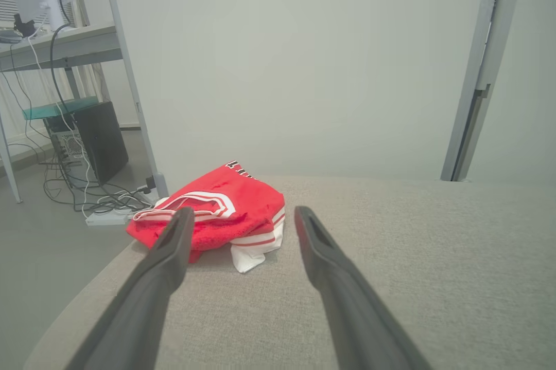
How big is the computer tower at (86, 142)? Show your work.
True span ≈ 43.2 cm
Endpoints: (77, 110), (100, 184)
Span in pixels = sqrt((100 - 77)^2 + (184 - 110)^2) = 77 px
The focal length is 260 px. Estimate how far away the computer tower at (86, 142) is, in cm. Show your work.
Distance from the camera = focal length * true span / span in pixels = 260 * 43.2 / 77 = 145.9 cm
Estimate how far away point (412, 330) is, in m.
0.206
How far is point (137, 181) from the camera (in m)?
1.618
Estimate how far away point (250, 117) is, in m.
0.807
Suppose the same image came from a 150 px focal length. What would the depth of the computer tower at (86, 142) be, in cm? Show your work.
Distance from the camera = focal length * true span / span in pixels = 150 * 43.2 / 77 = 84.2 cm
